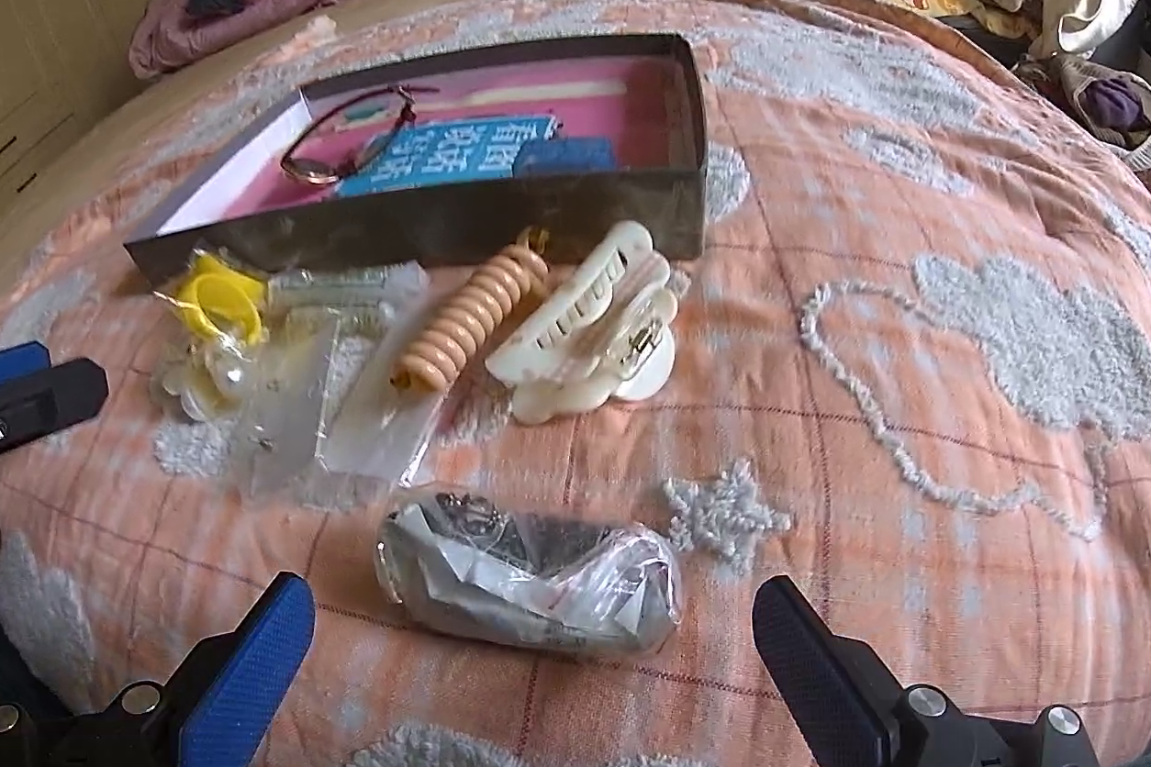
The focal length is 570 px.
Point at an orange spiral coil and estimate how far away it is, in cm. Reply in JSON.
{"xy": [474, 311], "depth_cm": 17.5}
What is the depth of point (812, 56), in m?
0.360
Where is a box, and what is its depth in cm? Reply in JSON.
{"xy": [631, 92], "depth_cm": 32.3}
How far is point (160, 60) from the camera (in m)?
1.136
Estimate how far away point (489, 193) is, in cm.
19.6
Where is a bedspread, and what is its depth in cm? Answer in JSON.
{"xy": [963, 390], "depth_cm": 15.0}
